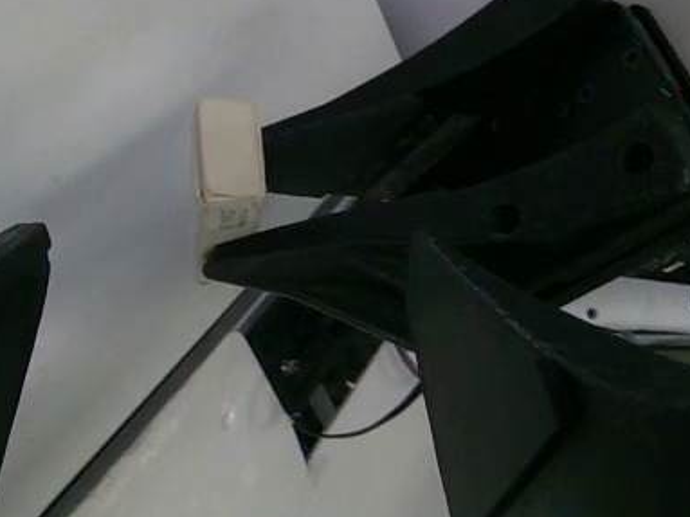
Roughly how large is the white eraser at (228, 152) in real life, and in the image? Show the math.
Real size ≈ 3.8 cm
Edges: (227, 99), (232, 237)
Size in pixels = √((232 - 227)² + (237 - 99)²) = 138 px
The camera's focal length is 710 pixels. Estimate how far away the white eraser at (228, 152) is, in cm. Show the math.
Depth = focal length · real size / size in pixels = 710 · 3.8 / 138 = 19.6 cm
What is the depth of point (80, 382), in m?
0.383
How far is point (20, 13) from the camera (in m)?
0.393
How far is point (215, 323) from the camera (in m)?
0.464
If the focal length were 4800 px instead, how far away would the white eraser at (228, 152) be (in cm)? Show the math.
Depth = focal length · real size / size in pixels = 4800 · 3.8 / 138 = 132.2 cm
